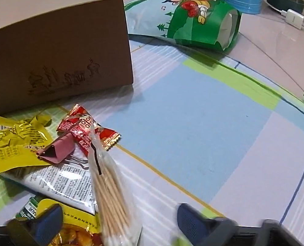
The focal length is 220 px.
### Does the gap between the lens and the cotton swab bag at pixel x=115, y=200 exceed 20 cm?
No

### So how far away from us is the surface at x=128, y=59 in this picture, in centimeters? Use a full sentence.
The camera sees the surface at x=128, y=59 at a depth of 24.9 cm.

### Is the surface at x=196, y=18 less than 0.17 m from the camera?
No

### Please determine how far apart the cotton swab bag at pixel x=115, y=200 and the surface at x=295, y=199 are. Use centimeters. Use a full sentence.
distance from the cotton swab bag at pixel x=115, y=200 to the surface at x=295, y=199 is roughly 19.3 cm

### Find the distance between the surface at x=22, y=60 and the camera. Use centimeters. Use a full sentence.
The distance from the camera to the surface at x=22, y=60 is 21.0 cm.

